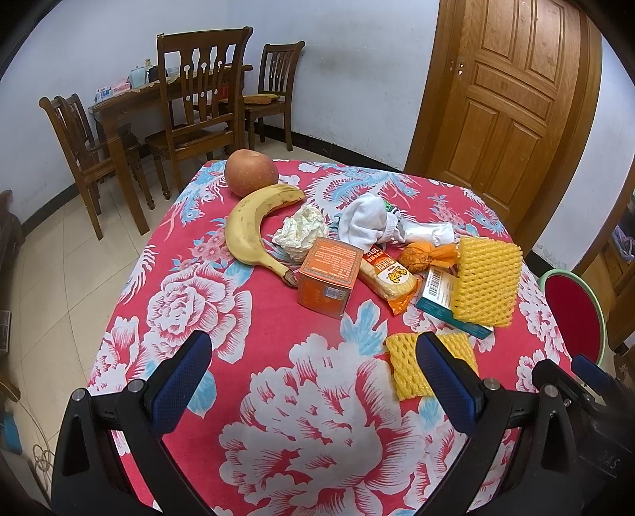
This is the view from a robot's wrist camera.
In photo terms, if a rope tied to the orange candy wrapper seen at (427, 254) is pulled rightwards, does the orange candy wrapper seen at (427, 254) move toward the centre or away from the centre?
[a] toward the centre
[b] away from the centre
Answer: b
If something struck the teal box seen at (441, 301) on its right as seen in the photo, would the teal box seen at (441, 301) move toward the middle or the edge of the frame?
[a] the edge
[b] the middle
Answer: b
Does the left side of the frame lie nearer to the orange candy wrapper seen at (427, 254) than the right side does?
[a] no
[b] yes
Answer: a
